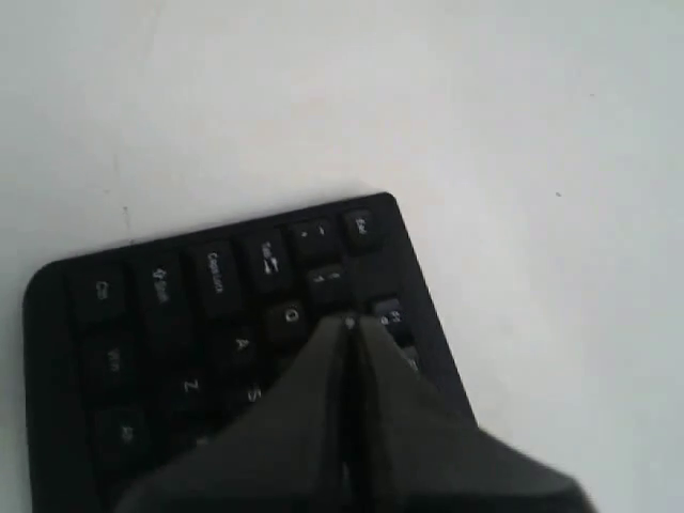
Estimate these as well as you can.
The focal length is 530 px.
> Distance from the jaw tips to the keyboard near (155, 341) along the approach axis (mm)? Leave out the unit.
51
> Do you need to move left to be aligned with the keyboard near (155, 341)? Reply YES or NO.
YES
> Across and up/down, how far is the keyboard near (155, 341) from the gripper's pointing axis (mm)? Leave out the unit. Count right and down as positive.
[-62, 21]
